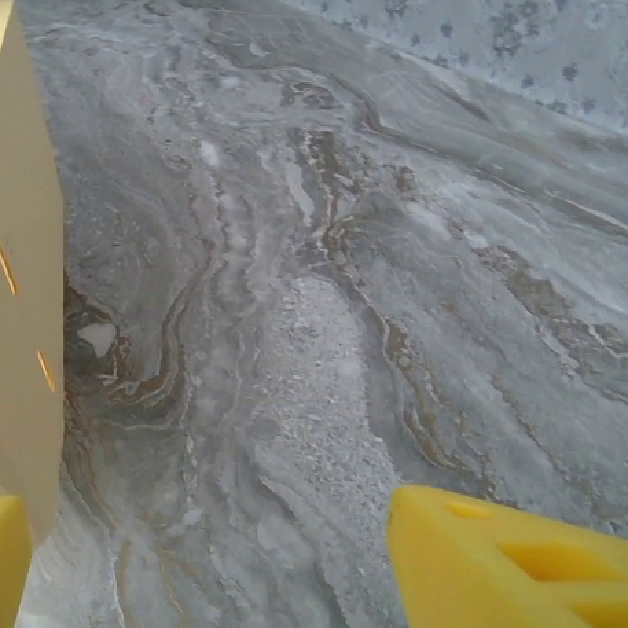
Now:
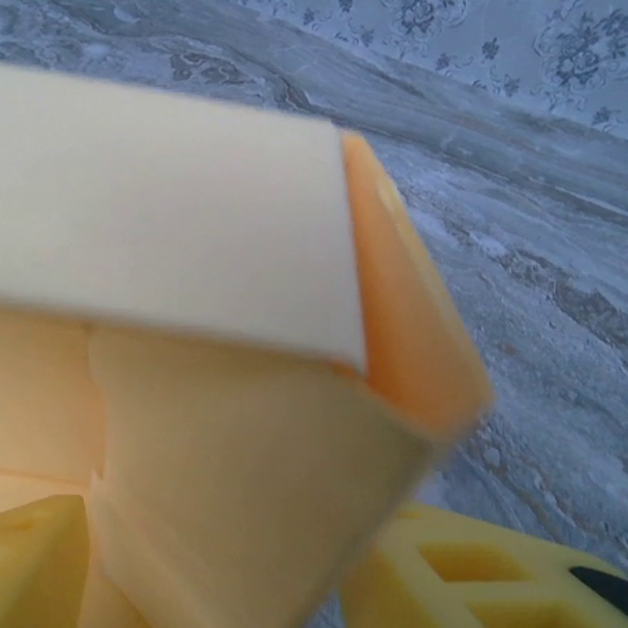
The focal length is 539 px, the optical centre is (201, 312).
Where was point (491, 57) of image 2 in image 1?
[570, 79]
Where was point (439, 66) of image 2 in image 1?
[524, 85]
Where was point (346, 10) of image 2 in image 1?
[447, 35]
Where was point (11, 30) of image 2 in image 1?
[174, 67]
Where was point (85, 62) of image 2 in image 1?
[220, 92]
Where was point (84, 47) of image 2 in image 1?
[221, 79]
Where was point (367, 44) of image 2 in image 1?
[463, 65]
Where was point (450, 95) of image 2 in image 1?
[512, 116]
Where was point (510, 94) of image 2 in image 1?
[587, 111]
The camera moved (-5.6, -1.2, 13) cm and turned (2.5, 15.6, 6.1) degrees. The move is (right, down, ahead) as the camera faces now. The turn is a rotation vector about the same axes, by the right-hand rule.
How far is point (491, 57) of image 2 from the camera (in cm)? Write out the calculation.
Same point in image 1: (570, 79)
Lens distortion: small
With the camera's turn undone = (570, 79) rotated by (-2.5, -15.6, -6.1) degrees = (360, 108)
Disparity in x = 360 - 491 = -131 px
Pixels from centre = 360 - 201 = 159 px
Depth = (focal length * move right - pixels from centre * move ahead) / disparity = (539 * (-5.6) - 159 * 13) / (-131) = (-3018.4 - 2067) / (-131) = -5085.4 / (-131) = 38.8 cm
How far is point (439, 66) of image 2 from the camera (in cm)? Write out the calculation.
Same point in image 1: (524, 85)
Lens distortion: small
With the camera's turn undone = (524, 85) rotated by (-2.5, -15.6, -6.1) degrees = (325, 113)
Disparity in x = 325 - 439 = -114 px
Pixels from centre = 325 - 201 = 124 px
Depth = (focal length * move right - pixels from centre * move ahead) / disparity = (539 * (-5.6) - 124 * 13) / (-114) = (-3018.4 - 1612) / (-114) = -4630.4 / (-114) = 40.6 cm
